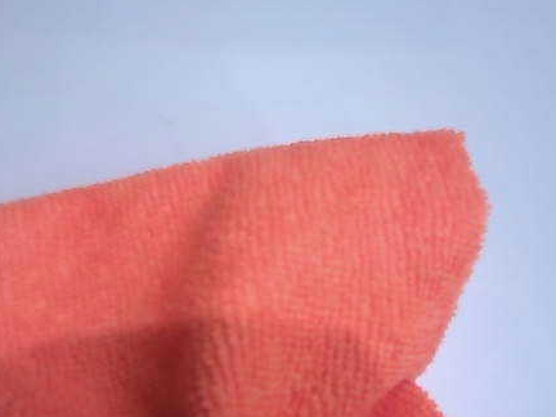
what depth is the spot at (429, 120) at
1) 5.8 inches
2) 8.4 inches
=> 2) 8.4 inches
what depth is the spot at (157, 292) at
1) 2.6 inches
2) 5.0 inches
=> 2) 5.0 inches
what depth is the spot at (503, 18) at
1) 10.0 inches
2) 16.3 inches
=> 1) 10.0 inches
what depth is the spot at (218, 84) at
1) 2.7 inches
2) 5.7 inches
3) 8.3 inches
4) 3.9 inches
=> 3) 8.3 inches
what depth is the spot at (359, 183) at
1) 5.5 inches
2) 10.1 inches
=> 1) 5.5 inches
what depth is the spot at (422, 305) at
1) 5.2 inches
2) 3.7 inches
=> 1) 5.2 inches
